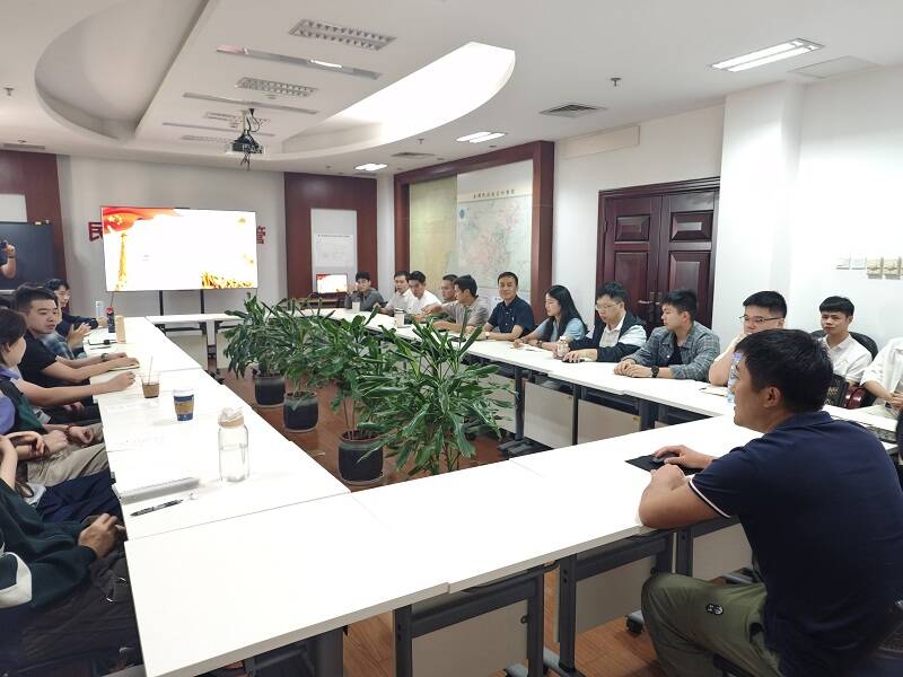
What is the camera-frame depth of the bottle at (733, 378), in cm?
302.8
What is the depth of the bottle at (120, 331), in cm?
514.1
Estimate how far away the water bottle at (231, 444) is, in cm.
195.4
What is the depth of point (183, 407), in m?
2.60
